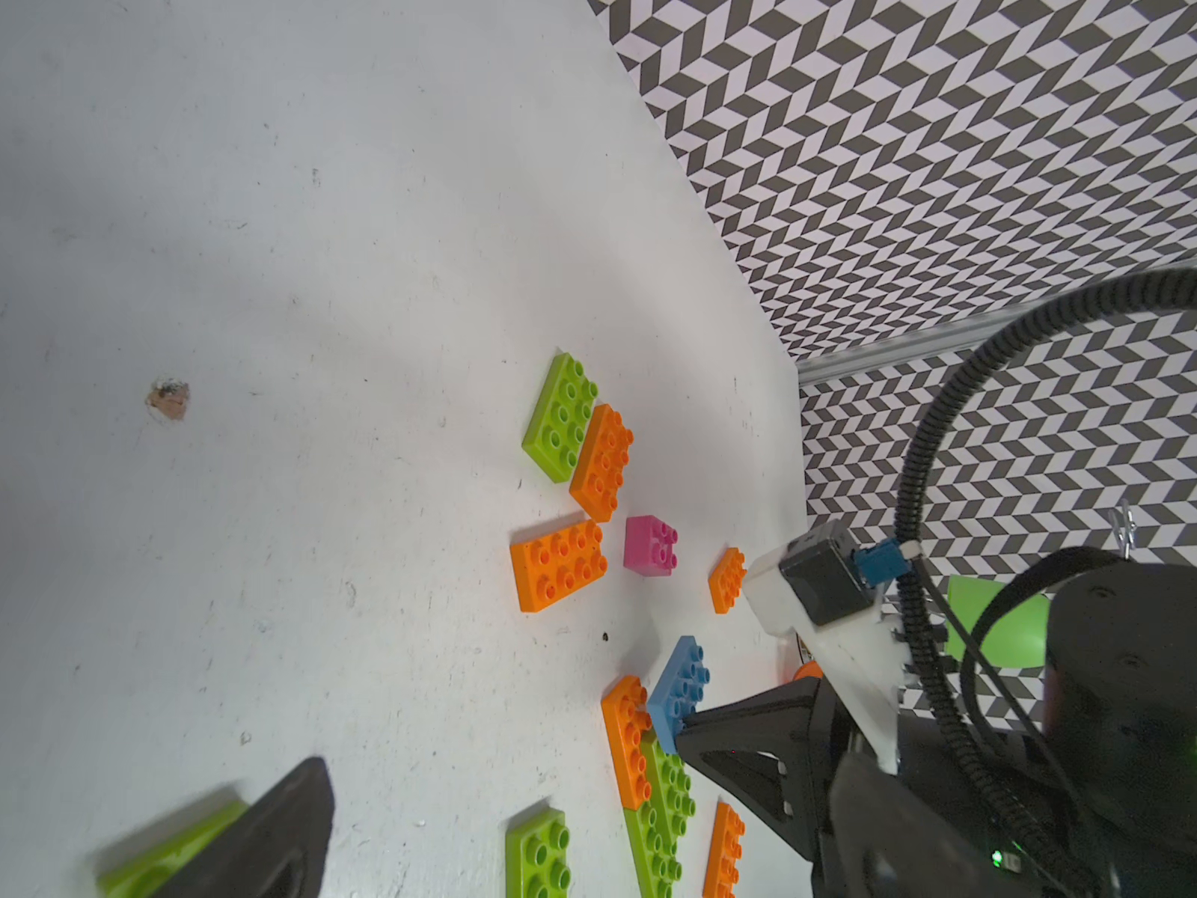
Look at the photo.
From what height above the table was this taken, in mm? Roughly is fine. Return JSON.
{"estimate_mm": 171}

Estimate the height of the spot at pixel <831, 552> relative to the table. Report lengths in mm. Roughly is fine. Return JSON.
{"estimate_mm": 131}

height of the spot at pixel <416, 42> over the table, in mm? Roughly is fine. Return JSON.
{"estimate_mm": 0}

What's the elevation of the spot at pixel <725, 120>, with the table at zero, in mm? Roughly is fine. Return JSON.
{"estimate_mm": 44}

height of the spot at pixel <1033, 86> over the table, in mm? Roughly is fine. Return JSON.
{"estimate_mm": 267}

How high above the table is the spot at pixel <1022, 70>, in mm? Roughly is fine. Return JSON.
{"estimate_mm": 258}

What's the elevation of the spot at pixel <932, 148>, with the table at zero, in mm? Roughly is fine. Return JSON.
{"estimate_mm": 196}

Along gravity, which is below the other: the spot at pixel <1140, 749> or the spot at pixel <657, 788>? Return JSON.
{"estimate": "spot at pixel <657, 788>"}

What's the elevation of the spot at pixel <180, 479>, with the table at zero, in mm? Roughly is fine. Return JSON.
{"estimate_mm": 0}

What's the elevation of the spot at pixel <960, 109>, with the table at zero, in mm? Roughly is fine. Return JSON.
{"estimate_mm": 217}

